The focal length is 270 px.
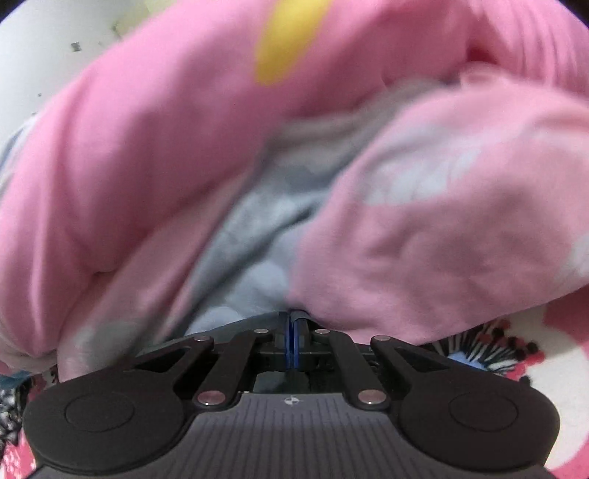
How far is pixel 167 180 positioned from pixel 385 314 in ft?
0.44

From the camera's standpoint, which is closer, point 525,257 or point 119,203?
point 525,257

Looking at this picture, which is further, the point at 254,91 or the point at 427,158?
the point at 254,91

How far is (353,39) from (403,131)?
60mm

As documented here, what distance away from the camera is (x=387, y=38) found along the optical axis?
0.11 meters

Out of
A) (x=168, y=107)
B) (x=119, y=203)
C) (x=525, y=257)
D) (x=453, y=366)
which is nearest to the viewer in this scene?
(x=453, y=366)

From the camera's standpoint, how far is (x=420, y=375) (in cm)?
6.2

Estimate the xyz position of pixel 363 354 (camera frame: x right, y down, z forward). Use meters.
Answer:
(0.023, 0.032, 0.081)

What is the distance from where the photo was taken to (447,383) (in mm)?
57

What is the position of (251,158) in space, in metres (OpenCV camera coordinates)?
(-0.021, -0.050, 0.140)

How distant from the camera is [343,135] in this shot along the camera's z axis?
0.405 feet

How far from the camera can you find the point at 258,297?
0.15m

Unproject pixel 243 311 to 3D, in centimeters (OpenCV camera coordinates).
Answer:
(-2.7, 3.3, 15.2)

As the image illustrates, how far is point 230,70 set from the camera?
11.0cm

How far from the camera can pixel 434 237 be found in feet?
0.34

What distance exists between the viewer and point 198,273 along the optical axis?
15.4cm

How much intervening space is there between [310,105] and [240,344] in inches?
4.67

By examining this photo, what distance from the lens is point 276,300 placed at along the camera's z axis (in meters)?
0.14

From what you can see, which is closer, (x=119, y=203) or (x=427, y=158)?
(x=427, y=158)

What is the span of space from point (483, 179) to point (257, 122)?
10.9 cm

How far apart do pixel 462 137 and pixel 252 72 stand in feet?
0.33

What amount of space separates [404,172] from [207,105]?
0.322ft

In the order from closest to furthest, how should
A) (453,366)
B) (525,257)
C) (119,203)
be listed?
(453,366) → (525,257) → (119,203)
